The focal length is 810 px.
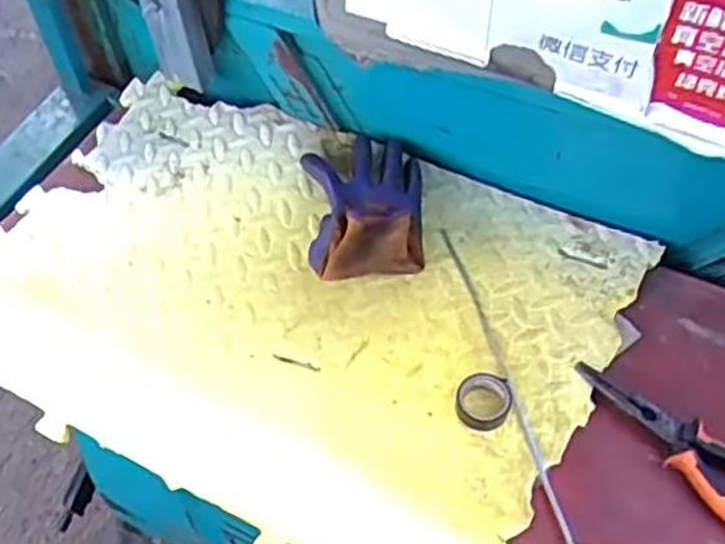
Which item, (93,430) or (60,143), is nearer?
(93,430)

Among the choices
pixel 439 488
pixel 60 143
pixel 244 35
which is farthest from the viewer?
pixel 60 143

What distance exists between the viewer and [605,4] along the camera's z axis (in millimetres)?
575

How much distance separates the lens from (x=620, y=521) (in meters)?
0.63

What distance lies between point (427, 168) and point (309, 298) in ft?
0.60

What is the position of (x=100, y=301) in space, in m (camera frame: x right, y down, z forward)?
(-0.247, 0.028, 0.757)

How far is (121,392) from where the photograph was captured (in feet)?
2.39

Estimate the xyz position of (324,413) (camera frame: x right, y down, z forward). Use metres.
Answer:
(-0.032, 0.119, 0.677)

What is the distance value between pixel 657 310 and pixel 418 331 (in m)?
0.22

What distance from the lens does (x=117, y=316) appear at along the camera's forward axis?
752 millimetres

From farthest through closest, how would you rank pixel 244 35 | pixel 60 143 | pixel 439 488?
1. pixel 60 143
2. pixel 244 35
3. pixel 439 488

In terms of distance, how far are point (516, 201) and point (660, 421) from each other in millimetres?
256

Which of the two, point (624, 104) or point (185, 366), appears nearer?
point (624, 104)

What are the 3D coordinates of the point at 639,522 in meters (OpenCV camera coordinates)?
(0.212, 0.192, 0.623)

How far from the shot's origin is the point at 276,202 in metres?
0.81

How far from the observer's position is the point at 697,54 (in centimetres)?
57.7

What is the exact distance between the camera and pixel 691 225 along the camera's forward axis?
739 millimetres

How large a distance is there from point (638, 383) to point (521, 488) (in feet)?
0.47

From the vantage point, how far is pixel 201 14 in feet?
2.62

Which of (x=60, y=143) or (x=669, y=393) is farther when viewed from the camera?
(x=60, y=143)

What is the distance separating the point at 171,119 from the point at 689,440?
60.5 cm

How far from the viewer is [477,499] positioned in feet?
2.07

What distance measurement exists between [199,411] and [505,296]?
0.29 m
